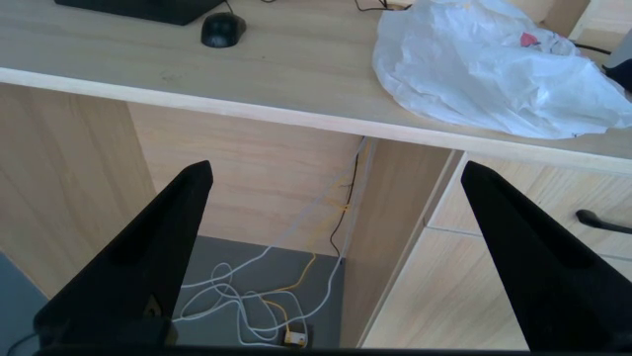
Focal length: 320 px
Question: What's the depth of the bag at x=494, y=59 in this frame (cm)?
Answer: 27.8 centimetres.

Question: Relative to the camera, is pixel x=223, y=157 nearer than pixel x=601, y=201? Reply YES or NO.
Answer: NO.

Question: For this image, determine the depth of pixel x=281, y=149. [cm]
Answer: 97.3 centimetres.

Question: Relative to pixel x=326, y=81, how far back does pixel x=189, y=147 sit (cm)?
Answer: 61.3 centimetres.

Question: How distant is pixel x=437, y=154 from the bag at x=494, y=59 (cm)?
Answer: 16.5 centimetres.

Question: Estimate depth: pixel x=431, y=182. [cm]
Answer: 43.6 centimetres.

